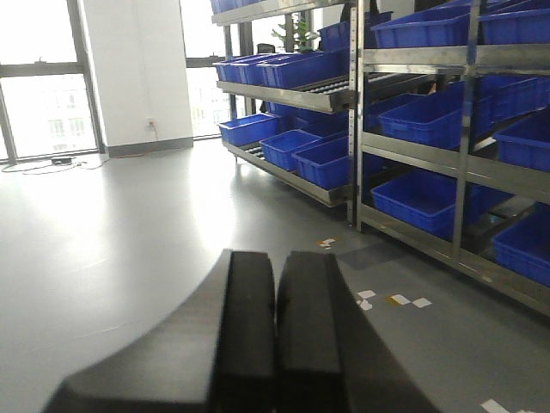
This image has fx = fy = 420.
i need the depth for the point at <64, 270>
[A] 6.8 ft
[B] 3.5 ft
A
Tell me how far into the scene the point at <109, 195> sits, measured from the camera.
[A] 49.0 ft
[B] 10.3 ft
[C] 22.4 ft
B
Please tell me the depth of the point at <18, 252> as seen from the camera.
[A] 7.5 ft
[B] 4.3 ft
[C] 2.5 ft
A
